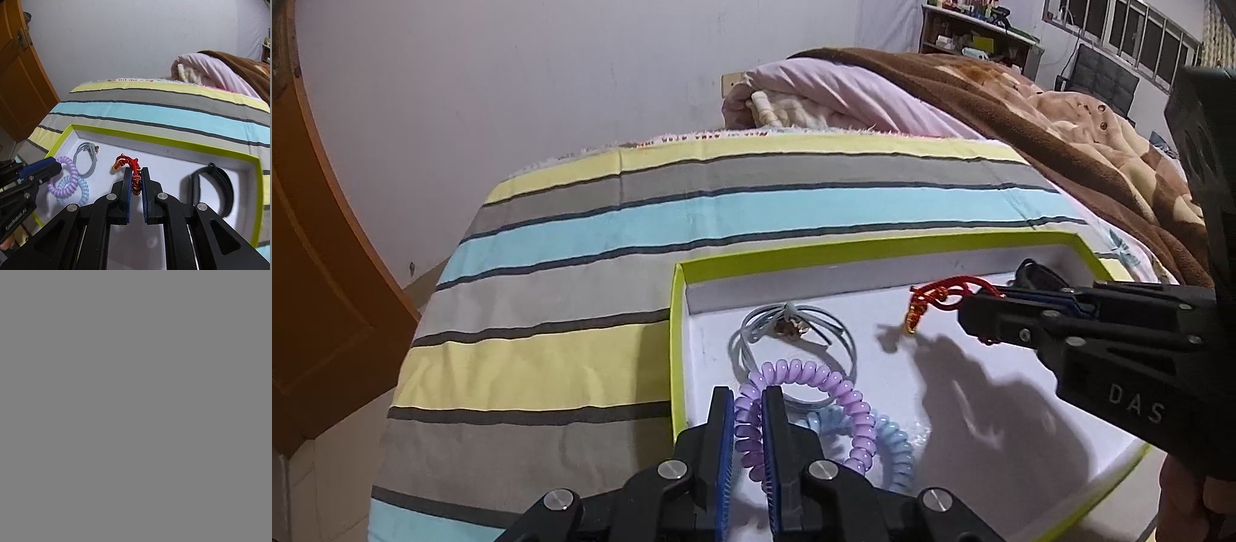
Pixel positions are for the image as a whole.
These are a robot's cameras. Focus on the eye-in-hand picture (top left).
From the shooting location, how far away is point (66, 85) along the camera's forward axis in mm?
1122

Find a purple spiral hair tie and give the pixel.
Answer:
[65, 176]

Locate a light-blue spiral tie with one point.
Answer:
[83,187]

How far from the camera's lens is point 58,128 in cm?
25.2

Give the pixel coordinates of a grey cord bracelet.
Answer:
(87, 160)

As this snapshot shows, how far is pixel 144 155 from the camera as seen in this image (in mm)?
166

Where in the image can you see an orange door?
[7, 68]

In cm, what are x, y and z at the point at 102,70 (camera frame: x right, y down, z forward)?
(-30.4, -61.0, 106.7)

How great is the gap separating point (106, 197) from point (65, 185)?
11.9 centimetres

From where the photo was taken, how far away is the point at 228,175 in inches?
4.84

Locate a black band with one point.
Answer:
(214, 184)

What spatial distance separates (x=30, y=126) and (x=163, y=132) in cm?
138.1

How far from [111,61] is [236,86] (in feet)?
3.393

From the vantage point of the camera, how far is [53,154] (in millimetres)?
168

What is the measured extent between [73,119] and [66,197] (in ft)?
0.563

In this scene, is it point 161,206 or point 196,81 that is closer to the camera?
point 161,206

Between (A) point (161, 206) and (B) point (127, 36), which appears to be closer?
(A) point (161, 206)

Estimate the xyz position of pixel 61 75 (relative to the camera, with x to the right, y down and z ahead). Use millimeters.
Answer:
(-726, -601, 1026)

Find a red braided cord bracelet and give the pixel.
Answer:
(128, 160)

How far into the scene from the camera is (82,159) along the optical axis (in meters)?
0.181

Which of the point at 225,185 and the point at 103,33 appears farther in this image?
the point at 103,33

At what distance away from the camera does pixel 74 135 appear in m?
0.204

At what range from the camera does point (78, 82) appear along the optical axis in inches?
44.15
